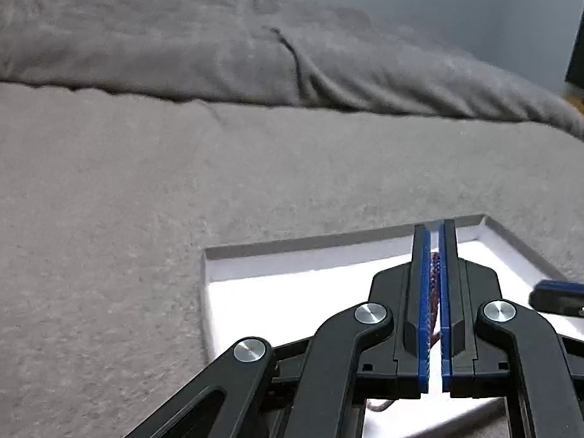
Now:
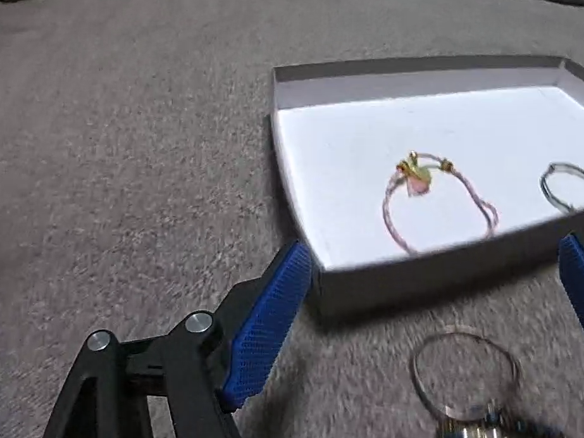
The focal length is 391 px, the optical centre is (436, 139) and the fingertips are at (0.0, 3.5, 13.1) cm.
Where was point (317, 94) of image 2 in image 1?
[244, 269]
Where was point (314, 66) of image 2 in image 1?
[239, 247]
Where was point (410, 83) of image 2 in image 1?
[330, 257]
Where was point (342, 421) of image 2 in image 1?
out of view
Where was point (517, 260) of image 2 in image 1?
out of view
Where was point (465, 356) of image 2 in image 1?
out of view
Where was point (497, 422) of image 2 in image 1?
out of view
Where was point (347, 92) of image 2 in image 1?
[272, 267]
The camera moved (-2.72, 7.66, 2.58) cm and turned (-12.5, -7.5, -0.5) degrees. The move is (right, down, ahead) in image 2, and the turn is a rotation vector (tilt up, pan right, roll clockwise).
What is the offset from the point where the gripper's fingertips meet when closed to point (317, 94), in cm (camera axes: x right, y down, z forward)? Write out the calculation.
Same point in image 1: (244, 269)
Lens distortion: too large to triangulate
Estimated depth: about 29.2 cm
Right of the camera: about -9.2 cm
Down from the camera: about -3.5 cm
From the fingertips = (right, down, depth) - fingertips = (-9.2, -3.5, 29.2) - (0.0, 3.5, 13.1) = (-9.2, -7.0, 16.1) cm
Would closing now pinch that exact spot? no
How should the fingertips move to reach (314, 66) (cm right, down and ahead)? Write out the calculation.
Same point in image 1: (239, 247)
Lens distortion: too large to triangulate
Estimated depth: about 28.2 cm
Right of the camera: about -9.2 cm
Down from the camera: about -5.5 cm
From the fingertips = (right, down, depth) - fingertips = (-9.2, -5.5, 28.2) - (0.0, 3.5, 13.1) = (-9.2, -9.0, 15.1) cm
Would closing now pinch that exact spot? no
